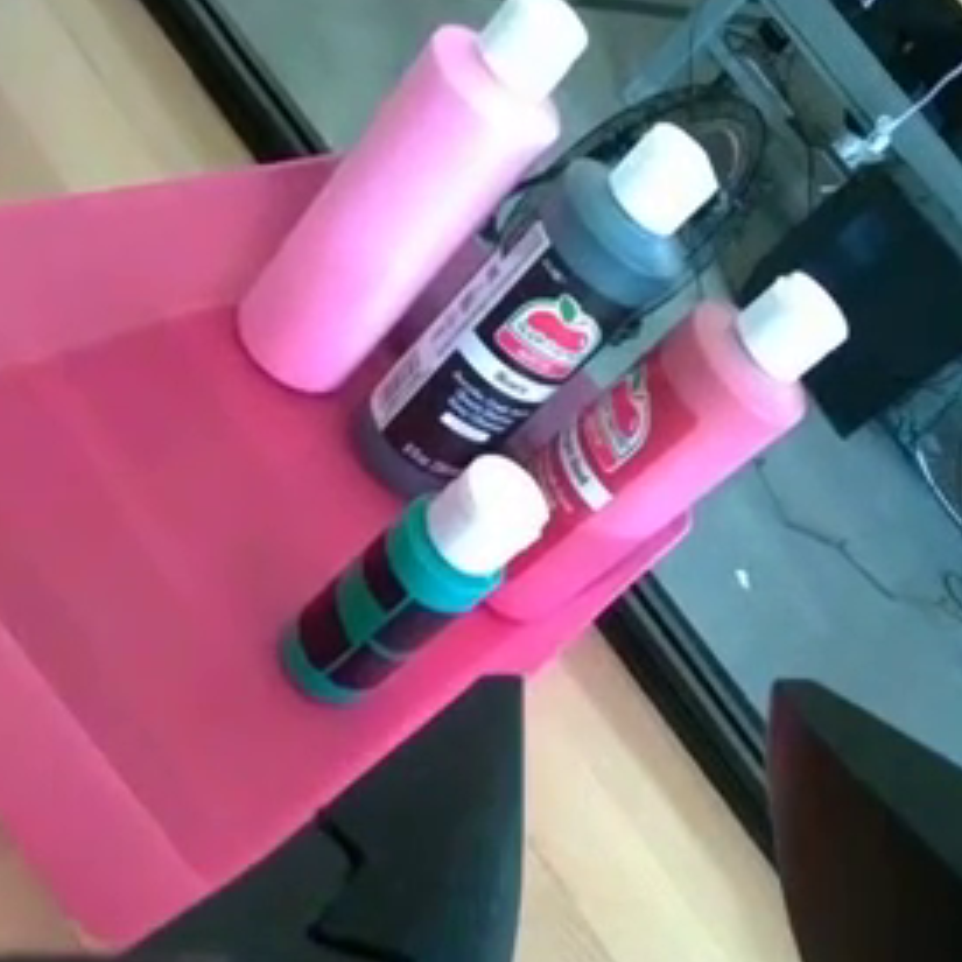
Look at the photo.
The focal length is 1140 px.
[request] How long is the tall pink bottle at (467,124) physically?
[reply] Best guess, 0.164 m.
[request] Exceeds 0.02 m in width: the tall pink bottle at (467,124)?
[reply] yep
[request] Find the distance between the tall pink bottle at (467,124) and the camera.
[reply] Roughly 0.346 m.
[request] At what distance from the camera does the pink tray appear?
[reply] 0.337 m, roughly.
